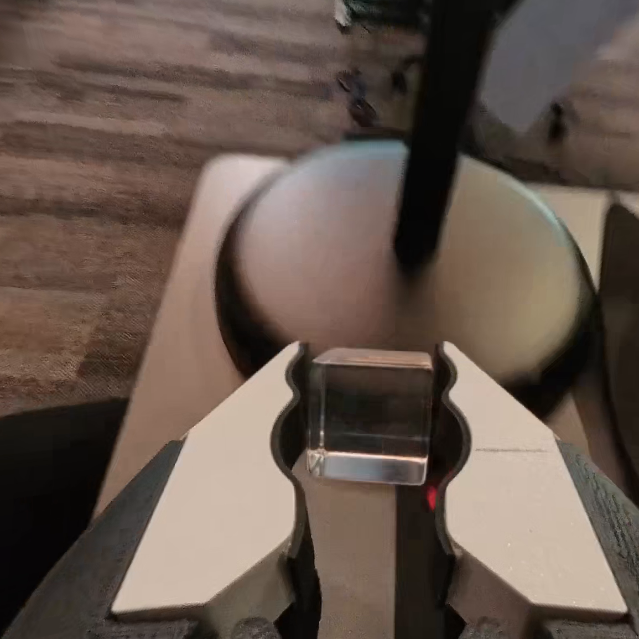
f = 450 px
What's the distance to the spot at pixel (113, 312) from the camera position in centimeters? Digits only.

118.3

How far off is the spot at pixel (335, 529) from whoever took this picture in centimeters? Digits only.

20.5

Is it the spot at pixel (635, 440) or the spot at pixel (104, 460) that's closer to the camera?

spot at pixel (635, 440)

Figure out whether the spot at pixel (160, 120) or the spot at pixel (343, 156) is nearer the camera.

spot at pixel (343, 156)

